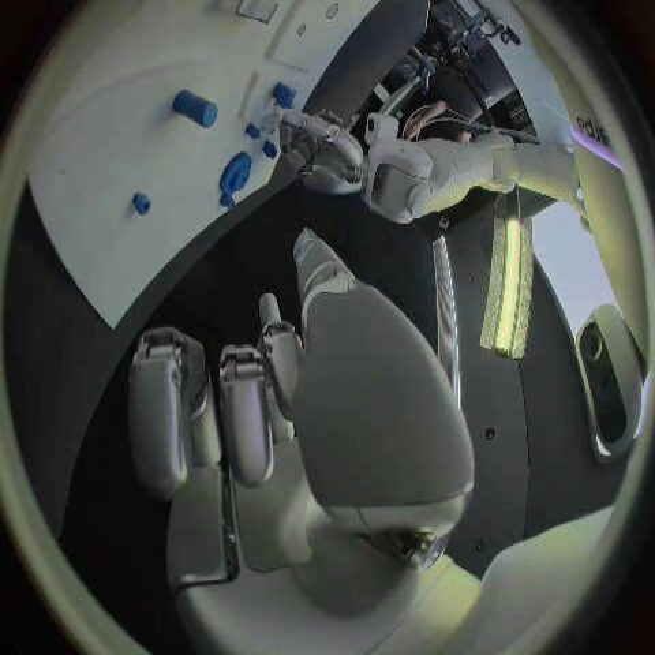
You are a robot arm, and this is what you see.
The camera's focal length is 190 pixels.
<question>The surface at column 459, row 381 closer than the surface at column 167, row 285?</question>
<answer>nope</answer>
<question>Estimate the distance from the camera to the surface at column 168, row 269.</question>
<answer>The distance from the camera to the surface at column 168, row 269 comes out to 23.9cm.</answer>
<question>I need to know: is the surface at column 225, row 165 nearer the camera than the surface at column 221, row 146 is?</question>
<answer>nope</answer>
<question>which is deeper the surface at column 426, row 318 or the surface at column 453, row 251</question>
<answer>In terms of distance to the camera, between the surface at column 426, row 318 and the surface at column 453, row 251 the larger belongs to the surface at column 453, row 251.</answer>
